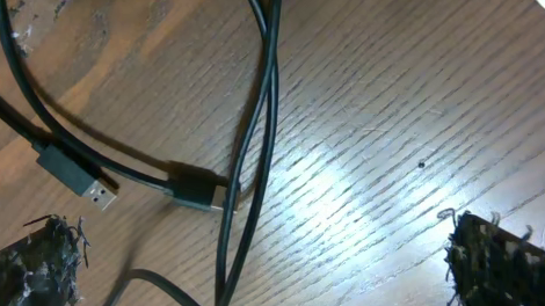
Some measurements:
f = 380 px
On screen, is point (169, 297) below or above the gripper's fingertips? Below
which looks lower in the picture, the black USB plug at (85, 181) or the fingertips The fingertips
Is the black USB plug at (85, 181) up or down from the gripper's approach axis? Down
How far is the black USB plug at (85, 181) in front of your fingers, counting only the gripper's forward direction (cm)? About 7.6 cm
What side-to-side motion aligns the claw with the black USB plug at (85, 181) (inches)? 3.2 in left
